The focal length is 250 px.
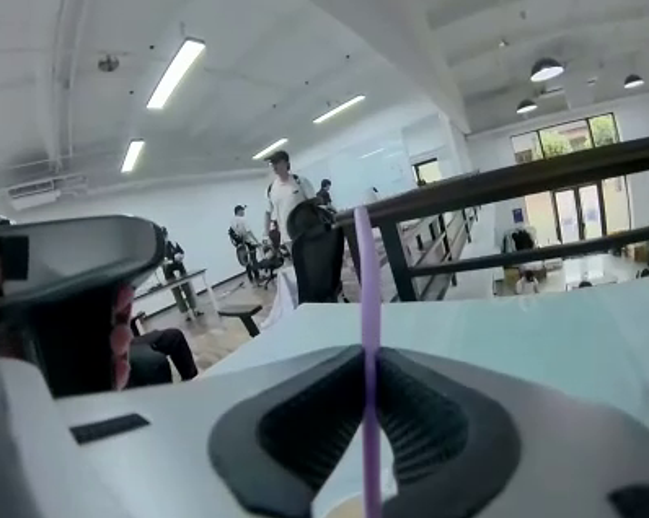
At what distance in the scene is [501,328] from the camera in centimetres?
36.4

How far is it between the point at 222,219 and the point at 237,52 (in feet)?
12.393

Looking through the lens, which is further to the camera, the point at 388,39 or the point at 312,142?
the point at 312,142

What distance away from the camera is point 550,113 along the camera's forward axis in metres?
3.738

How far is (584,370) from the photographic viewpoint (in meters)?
0.197

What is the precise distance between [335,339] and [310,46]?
14.049ft

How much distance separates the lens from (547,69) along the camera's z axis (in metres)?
1.860

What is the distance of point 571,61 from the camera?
276.1 cm

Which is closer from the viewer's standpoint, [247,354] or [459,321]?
[459,321]

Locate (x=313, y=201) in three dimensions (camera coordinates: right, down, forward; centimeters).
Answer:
(-5.4, -26.8, 113.4)

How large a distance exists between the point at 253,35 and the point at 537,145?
658.1 centimetres

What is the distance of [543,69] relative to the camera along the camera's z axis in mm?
1888

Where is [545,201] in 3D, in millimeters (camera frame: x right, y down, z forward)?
(6383, -1582, 5198)

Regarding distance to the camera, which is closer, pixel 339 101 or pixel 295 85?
pixel 295 85

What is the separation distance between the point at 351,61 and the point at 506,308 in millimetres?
4874

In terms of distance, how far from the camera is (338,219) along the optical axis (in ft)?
2.697

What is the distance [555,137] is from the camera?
3851 millimetres
